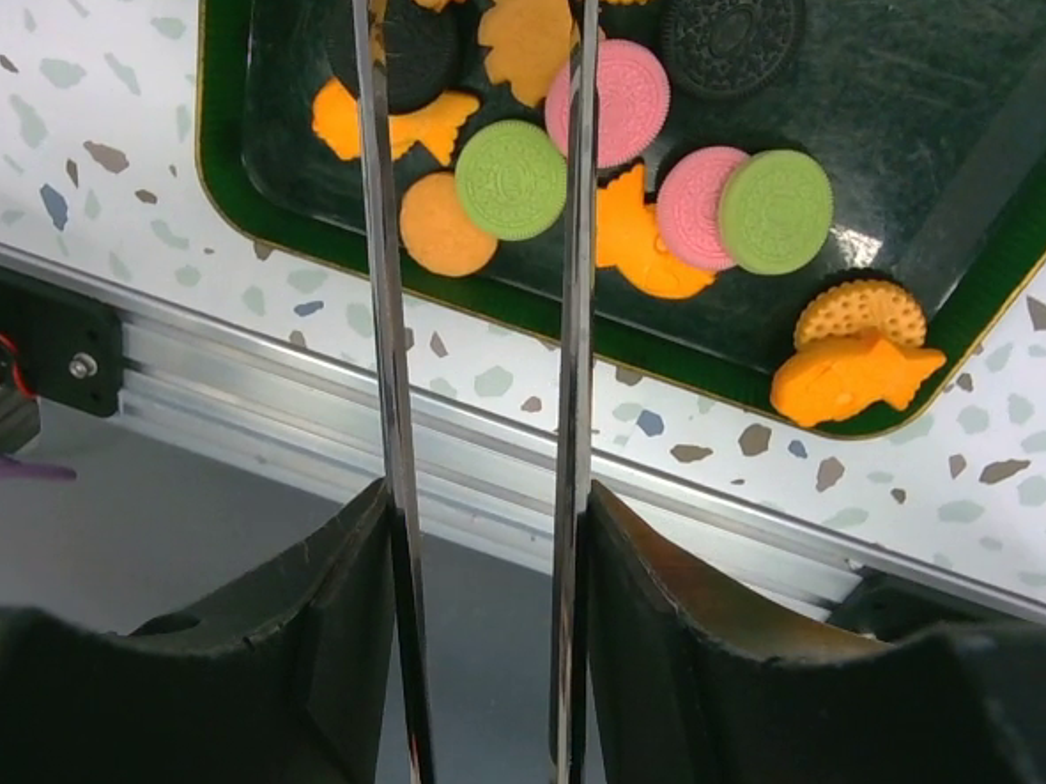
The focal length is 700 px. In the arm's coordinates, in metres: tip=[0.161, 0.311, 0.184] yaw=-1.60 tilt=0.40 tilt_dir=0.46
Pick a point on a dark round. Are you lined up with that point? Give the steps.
Dark round: pixel (731, 29)
Going straight down, the gripper lands at: (572, 253)
Gap right in the image: about 0.050 m
Gap up in the image: about 0.085 m
Image right, in the arm's axes = (cos(yaw), sin(yaw)) = (cos(-1.60), sin(-1.60)) = (-0.029, -1.000)
Image up, in the arm's axes = (-sin(yaw), cos(yaw)) = (1.000, -0.029)
Move = gap right * image right + gap up * image up = 0.050 * (-0.029, -1.000) + 0.085 * (1.000, -0.029) = (0.084, -0.052) m
Target = tip + move = (0.161, 0.311) + (0.084, -0.052) = (0.245, 0.259) m
Distance to move = sqrt(0.084^2 + (-0.052)^2) = 0.099 m
Lined up (within 0.02 m)? 0.099 >= 0.02, so no
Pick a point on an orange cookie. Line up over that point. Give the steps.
Orange cookie: pixel (439, 234)
Going straight down, the gripper lands at: (572, 253)
Gap right in the image: about -0.054 m
Gap up in the image: about 0.008 m
Image right, in the arm's axes = (cos(yaw), sin(yaw)) = (cos(-1.60), sin(-1.60)) = (-0.029, -1.000)
Image up, in the arm's axes = (-sin(yaw), cos(yaw)) = (1.000, -0.029)
Move = gap right * image right + gap up * image up = -0.054 * (-0.029, -1.000) + 0.008 * (1.000, -0.029) = (0.010, 0.054) m
Target = tip + move = (0.161, 0.311) + (0.010, 0.054) = (0.171, 0.365) m
Distance to move = sqrt(0.010^2 + 0.054^2) = 0.055 m
Lined up before the move (within 0.02 m)? 0.055 >= 0.02, so no
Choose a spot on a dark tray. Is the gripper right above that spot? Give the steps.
Dark tray: pixel (915, 87)
Going straight down, the gripper lands at: (572, 253)
Gap right in the image: about 0.116 m
Gap up in the image: about 0.068 m
Image right, in the arm's axes = (cos(yaw), sin(yaw)) = (cos(-1.60), sin(-1.60)) = (-0.029, -1.000)
Image up, in the arm's axes = (-sin(yaw), cos(yaw)) = (1.000, -0.029)
Move = gap right * image right + gap up * image up = 0.116 * (-0.029, -1.000) + 0.068 * (1.000, -0.029) = (0.065, -0.118) m
Target = tip + move = (0.161, 0.311) + (0.065, -0.118) = (0.226, 0.193) m
Distance to move = sqrt(0.065^2 + (-0.118)^2) = 0.135 m
Lined up (within 0.02 m)? 0.135 >= 0.02, so no
